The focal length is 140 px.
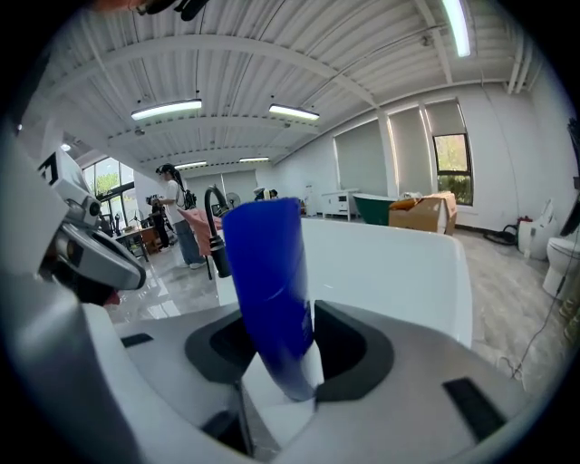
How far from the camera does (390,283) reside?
544mm

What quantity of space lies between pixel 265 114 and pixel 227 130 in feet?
3.90

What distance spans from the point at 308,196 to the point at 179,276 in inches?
179.72

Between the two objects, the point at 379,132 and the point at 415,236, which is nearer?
the point at 415,236

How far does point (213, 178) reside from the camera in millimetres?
5000

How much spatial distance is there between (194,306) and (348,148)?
4818 mm

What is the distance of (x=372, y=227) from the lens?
0.65m

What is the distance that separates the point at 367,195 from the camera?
3037 millimetres

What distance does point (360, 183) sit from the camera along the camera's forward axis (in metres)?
3.47

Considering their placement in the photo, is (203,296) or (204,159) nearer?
(203,296)

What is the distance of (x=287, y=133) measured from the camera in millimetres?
3888

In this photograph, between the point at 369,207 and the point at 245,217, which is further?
the point at 369,207

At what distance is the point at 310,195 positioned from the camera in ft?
16.39

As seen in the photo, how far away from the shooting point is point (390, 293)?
0.54 metres

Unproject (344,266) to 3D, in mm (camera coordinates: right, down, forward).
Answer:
(320, 206, 777)

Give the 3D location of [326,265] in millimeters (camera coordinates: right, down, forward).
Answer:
(238, 226, 896)

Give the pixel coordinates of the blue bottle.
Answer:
(267,281)

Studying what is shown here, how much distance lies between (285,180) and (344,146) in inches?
128.13
